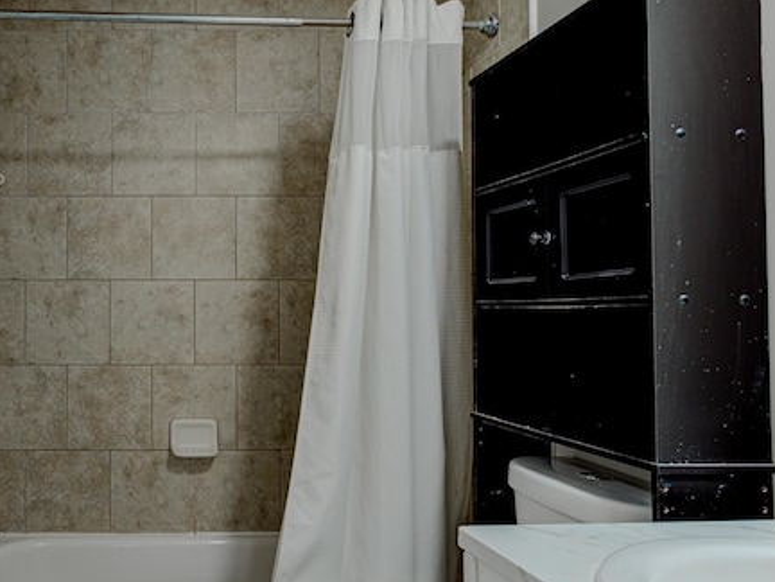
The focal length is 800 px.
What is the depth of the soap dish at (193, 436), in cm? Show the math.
Edge pixels: (169, 439), (218, 439)
Real span: about 17.8 cm
Span in the image = 218 - 169 = 49 px
Depth = focal length * real span / span in the image = 800 * 17.8 / 49 = 290.6 cm
